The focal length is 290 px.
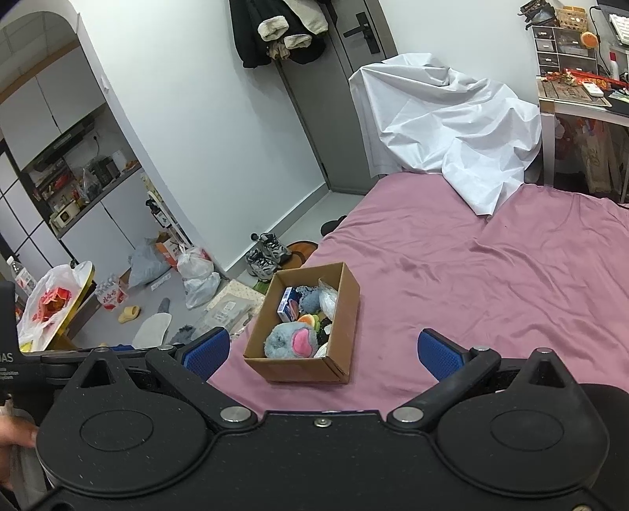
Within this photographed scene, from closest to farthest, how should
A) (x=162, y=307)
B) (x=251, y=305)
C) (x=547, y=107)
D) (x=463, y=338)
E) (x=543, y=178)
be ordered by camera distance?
(x=463, y=338)
(x=547, y=107)
(x=543, y=178)
(x=251, y=305)
(x=162, y=307)

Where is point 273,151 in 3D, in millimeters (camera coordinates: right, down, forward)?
(-278, -616, 1589)

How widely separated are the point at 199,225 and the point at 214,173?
0.27 m

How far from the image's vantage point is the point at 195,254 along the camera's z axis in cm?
145.8

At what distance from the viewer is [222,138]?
1.36 meters

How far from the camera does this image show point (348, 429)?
5.3cm

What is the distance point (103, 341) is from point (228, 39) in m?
2.14

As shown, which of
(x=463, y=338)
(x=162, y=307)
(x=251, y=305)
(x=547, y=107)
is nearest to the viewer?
(x=463, y=338)

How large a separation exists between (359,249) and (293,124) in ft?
4.19

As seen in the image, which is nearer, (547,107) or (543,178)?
(547,107)

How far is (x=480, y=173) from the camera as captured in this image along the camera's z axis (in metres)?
0.70

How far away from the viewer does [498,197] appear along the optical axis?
0.57 m

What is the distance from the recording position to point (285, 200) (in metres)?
1.74

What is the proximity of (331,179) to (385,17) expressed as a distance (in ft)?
3.71

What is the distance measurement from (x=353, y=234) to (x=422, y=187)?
0.785 ft

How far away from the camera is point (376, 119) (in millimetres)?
823

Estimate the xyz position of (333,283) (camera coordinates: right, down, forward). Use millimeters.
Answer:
(21, 45, 553)

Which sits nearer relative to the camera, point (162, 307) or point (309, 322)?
point (309, 322)

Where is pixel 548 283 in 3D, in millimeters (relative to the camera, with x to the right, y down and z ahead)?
(385, 42, 390)

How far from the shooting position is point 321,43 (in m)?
1.13

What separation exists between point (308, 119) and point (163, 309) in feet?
4.78

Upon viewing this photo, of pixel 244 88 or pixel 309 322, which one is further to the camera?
pixel 244 88

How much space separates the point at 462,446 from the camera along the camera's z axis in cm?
4.3
